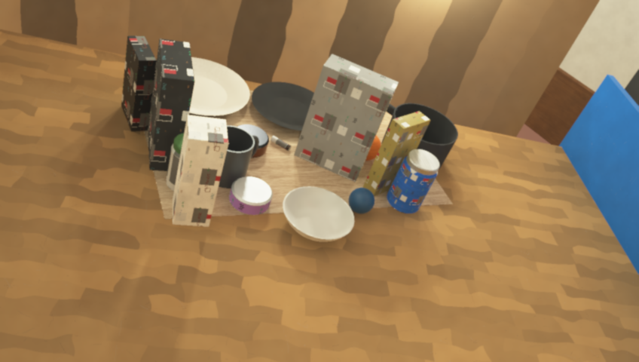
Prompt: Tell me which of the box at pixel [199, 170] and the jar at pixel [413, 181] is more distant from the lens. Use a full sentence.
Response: Given the box at pixel [199, 170] and the jar at pixel [413, 181], the farther one from the lens is the jar.

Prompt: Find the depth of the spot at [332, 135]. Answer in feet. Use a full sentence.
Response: Seen from the camera, the spot at [332, 135] lies at a depth of 4.4 feet.

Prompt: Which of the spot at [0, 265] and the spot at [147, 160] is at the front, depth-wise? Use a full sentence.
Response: When the spot at [0, 265] and the spot at [147, 160] are compared by distance to the camera, the closer is the spot at [0, 265].

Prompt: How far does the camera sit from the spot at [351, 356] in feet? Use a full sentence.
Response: Measured from the camera, the spot at [351, 356] is 3.4 feet away.

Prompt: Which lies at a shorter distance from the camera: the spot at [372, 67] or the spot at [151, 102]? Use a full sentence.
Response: In the comparison between the spot at [372, 67] and the spot at [151, 102], the closer to the camera is the spot at [151, 102].

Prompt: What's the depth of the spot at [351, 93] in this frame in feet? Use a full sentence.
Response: The image puts the spot at [351, 93] at a depth of 4.2 feet.

